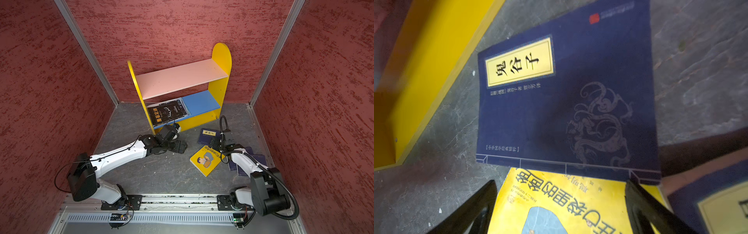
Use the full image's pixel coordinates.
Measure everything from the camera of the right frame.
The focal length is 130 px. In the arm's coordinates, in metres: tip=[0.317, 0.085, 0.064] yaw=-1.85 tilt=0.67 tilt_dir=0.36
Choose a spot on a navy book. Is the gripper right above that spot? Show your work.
Navy book: pixel (566, 101)
Going straight down, the gripper lands at: (568, 176)
Error right in the image ≈ -0.001 m
Error up in the image ≈ 0.062 m
Image right, in the arm's axes = (cos(yaw), sin(yaw)) = (cos(-1.85), sin(-1.85)) = (-0.276, -0.961)
Image up, in the arm's axes = (-sin(yaw), cos(yaw)) = (0.961, -0.276)
Move = error right × image right + error up × image up = -0.001 × (-0.276, -0.961) + 0.062 × (0.961, -0.276) = (0.060, -0.016) m
Goal = tip + move = (0.317, 0.085) + (0.060, -0.016) = (0.377, 0.069) m
Length of the move = √(0.060² + (-0.016)²) = 0.062 m
Lined up (within 0.02 m)? 0.062 ≥ 0.02, so no
